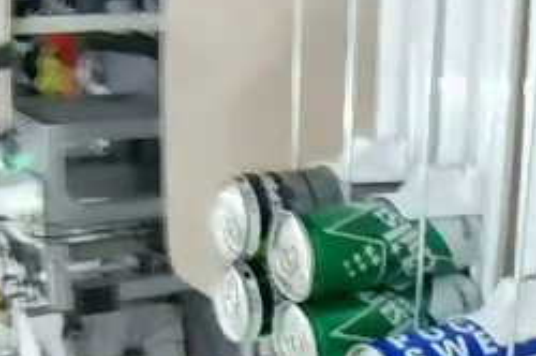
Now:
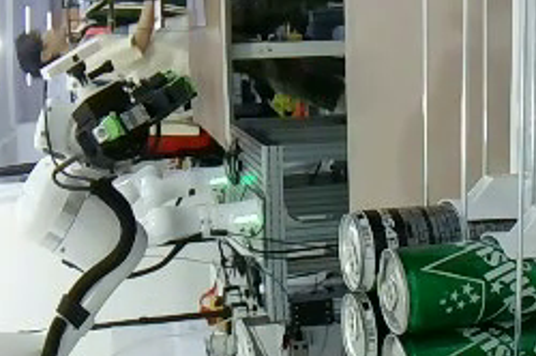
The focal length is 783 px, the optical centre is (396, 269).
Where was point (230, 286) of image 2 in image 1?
[8, 275]
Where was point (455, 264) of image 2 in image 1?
[356, 226]
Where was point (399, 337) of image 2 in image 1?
[299, 304]
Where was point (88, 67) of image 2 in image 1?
out of view
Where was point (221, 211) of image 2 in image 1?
out of view
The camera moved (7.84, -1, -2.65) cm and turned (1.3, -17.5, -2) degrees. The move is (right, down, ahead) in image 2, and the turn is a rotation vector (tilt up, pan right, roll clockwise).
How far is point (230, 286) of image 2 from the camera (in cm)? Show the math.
In image 1: (8, 275)
Lens distortion: too large to triangulate
Depth ≈ 299.2 cm
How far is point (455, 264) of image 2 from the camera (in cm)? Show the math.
In image 1: (356, 226)
Lens distortion: small
Corrected for the turn = (356, 226) rotated by (-1.3, 17.5, 2) degrees = (601, 246)
Parallax in x = 601 - 455 = 146 px
Pixels from centre = 601 - 396 = 205 px
Depth = (focal length · move right - pixels from centre · move ahead) / parallax = (783 · 7.84 - 205 · (-2.65)) / 146 = (6138.72 - (-543.25)) / 146 = 6681.97 / 146 = 45.8 cm
